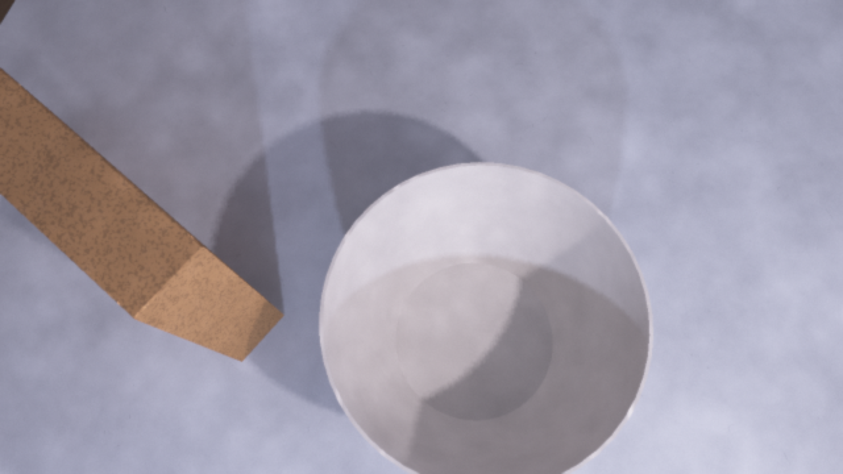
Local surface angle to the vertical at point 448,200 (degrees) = 19
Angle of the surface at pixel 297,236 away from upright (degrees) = 90
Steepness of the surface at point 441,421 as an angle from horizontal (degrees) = 55
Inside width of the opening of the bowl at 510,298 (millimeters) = 180
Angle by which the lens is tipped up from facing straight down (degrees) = 17
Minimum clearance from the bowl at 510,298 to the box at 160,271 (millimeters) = 41
